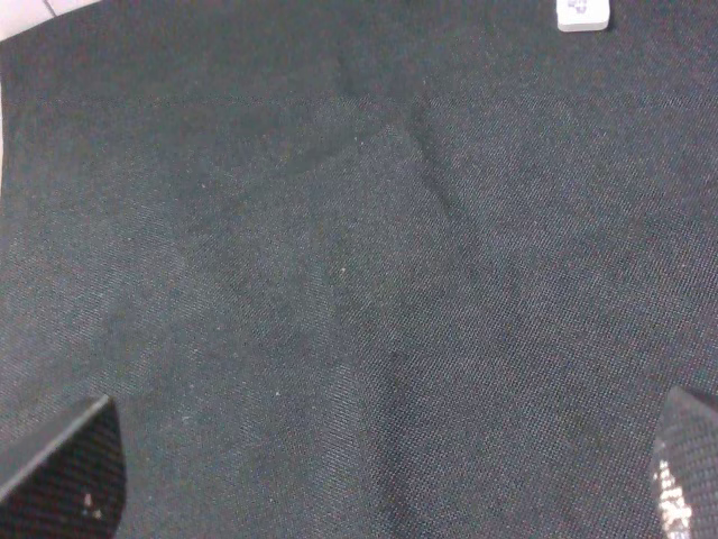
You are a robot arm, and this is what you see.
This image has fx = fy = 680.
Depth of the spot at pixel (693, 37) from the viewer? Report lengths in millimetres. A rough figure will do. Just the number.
487
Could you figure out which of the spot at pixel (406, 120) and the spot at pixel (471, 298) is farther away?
spot at pixel (406, 120)
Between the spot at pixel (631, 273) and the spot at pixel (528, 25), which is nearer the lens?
spot at pixel (631, 273)
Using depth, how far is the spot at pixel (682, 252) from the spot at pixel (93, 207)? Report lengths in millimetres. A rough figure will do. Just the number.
393
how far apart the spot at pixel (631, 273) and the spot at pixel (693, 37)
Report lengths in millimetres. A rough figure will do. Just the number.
204
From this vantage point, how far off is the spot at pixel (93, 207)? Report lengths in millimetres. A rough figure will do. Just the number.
496
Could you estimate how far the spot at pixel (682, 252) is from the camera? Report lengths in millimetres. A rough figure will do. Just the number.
401
